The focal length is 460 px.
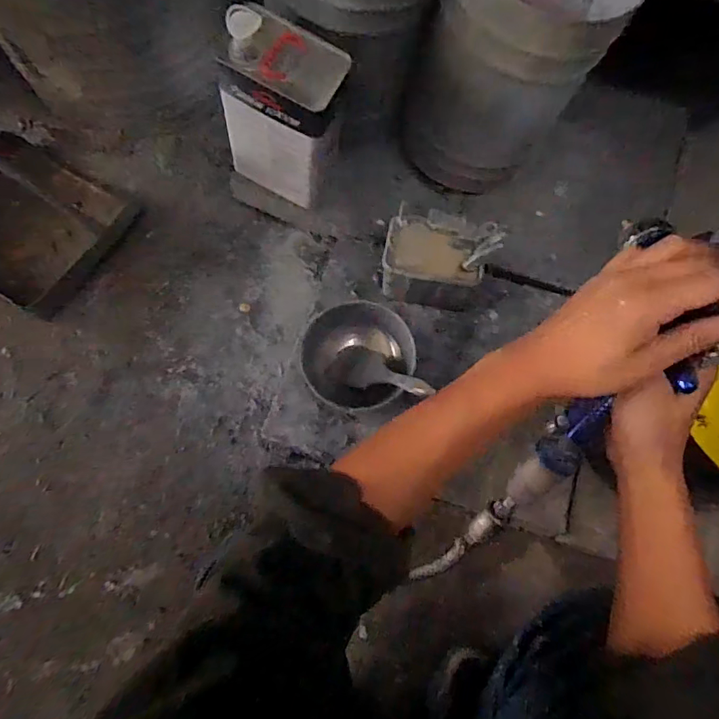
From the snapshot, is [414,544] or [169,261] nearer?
[414,544]

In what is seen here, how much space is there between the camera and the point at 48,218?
802mm

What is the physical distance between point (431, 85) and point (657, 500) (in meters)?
0.720

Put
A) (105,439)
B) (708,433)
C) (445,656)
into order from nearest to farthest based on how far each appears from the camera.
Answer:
(708,433) < (445,656) < (105,439)

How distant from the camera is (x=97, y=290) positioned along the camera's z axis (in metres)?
0.841

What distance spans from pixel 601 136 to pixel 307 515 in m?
0.886

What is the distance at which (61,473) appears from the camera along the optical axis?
2.489 feet

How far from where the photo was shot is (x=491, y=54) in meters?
0.613

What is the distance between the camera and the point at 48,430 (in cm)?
78.6

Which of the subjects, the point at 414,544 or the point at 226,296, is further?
the point at 226,296

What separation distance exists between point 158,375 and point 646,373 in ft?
2.413

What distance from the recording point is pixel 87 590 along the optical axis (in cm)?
70.2

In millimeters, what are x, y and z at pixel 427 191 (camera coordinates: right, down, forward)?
(130, -321, 891)

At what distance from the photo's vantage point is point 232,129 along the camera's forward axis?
0.728 m

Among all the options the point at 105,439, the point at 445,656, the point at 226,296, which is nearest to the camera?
the point at 445,656

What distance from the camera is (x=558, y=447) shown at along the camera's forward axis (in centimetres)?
38.5

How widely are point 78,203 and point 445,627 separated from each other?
0.937 metres

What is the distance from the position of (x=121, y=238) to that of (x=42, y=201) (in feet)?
0.418

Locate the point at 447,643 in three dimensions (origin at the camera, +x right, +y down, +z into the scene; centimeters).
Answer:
(13.0, 42.1, 68.9)

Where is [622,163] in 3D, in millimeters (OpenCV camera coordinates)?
(498, -370, 878)

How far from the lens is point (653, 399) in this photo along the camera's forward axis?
316mm

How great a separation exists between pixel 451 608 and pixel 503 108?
2.669 feet
